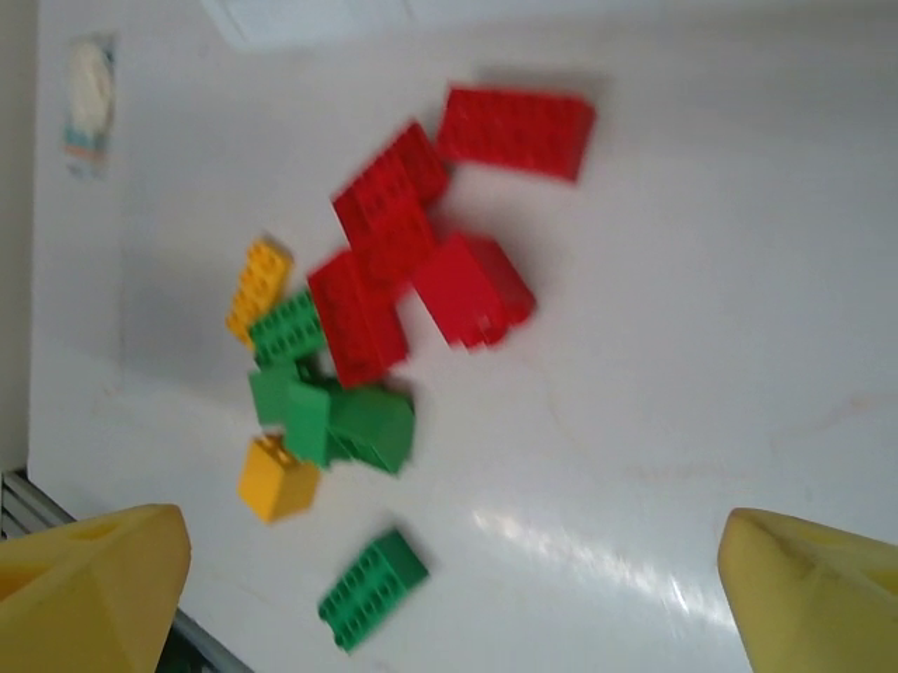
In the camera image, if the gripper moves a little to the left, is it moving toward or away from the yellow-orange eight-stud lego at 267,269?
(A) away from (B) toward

B

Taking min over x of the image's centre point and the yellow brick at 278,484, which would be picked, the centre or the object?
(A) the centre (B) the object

B

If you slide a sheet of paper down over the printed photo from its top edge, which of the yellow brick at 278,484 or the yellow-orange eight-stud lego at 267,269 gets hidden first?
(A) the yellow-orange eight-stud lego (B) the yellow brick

A

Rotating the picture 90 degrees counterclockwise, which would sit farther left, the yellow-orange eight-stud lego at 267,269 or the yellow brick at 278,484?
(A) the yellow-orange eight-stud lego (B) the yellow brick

A

